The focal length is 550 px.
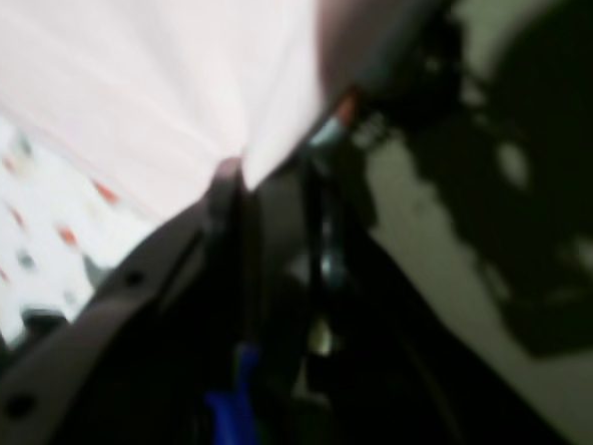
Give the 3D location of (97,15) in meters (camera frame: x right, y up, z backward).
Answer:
(-0.043, 0.045, -0.116)

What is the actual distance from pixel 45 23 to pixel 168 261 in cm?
8.0

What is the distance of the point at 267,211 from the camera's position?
9.6cm

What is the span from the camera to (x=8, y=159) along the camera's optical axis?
0.526 feet

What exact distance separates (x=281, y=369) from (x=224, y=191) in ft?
0.10

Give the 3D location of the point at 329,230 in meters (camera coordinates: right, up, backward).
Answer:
(0.005, -0.001, -0.091)

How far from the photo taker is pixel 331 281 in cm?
8.7

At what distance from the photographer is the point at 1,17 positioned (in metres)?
0.13

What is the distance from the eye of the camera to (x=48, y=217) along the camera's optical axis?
16.5cm

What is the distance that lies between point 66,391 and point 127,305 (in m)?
0.02

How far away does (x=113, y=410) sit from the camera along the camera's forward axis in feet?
0.22

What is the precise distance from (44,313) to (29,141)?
6.8cm

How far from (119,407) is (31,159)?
0.366 ft

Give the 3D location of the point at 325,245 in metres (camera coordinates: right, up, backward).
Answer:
(0.004, -0.004, -0.089)

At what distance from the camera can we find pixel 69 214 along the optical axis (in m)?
0.16

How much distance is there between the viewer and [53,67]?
0.13 m

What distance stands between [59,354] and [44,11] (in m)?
0.09

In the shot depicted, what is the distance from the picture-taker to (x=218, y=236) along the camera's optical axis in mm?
88
